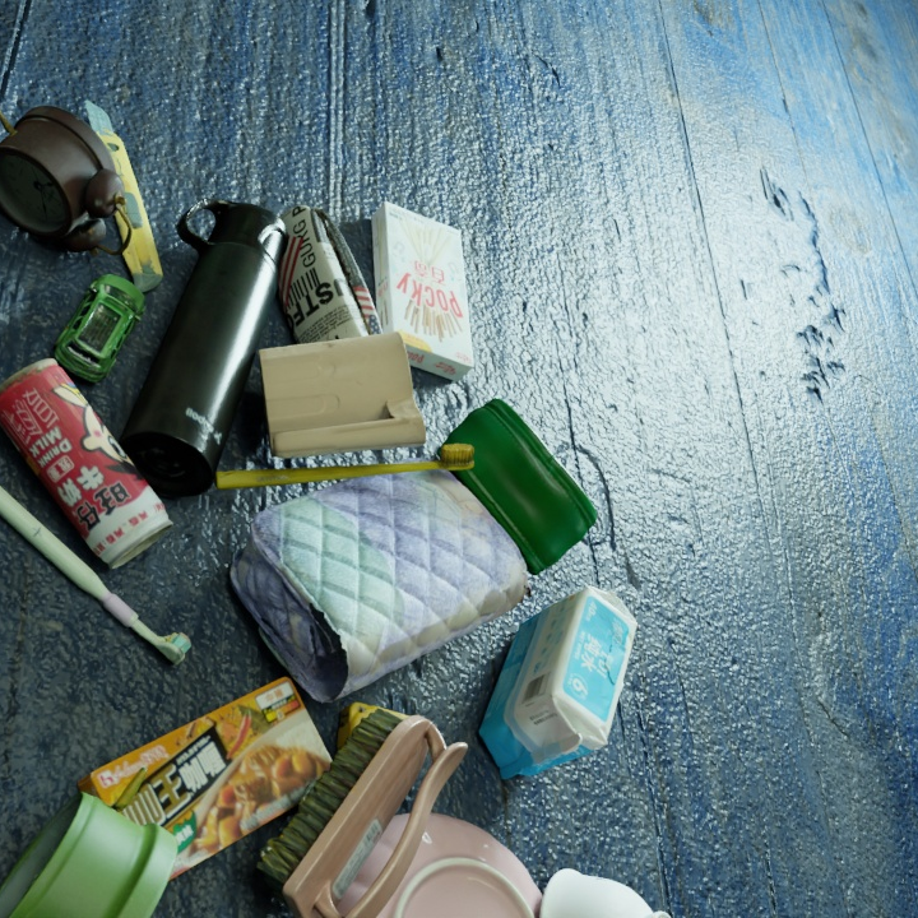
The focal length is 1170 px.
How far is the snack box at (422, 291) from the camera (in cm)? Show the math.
Edge pixels: (414, 212), (426, 371)
Actual span across the line of sight ≈ 14.1 cm
Apparent span = √((426 − 414)² + (371 − 212)²) = 159 px
Distance = focal length × actual span ÷ apparent span = 1170 × 14.1 ÷ 159 = 103.8 cm
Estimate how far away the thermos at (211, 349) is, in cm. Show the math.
Edge pixels: (242, 203), (162, 496)
Actual span across the line of sight ≈ 21.9 cm
Apparent span = √((242 − 162)² + (496 − 203)²) = 304 px
Distance = focal length × actual span ÷ apparent span = 1170 × 21.9 ÷ 304 = 84.3 cm
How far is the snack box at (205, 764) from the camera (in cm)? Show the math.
Edge pixels: (80, 790), (294, 683)
Actual span across the line of sight ≈ 14.6 cm
Apparent span = √((294 − 80)² + (790 − 683)²) = 239 px
Distance = focal length × actual span ÷ apparent span = 1170 × 14.6 ÷ 239 = 71.5 cm
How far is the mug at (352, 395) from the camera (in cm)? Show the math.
Edge pixels: (264, 405), (412, 387)
Actual span across the line of sight ≈ 10.6 cm
Apparent span = √((412 − 264)² + (405 − 387)²) = 149 px
Distance = focal length × actual span ÷ apparent span = 1170 × 10.6 ÷ 149 = 83.2 cm
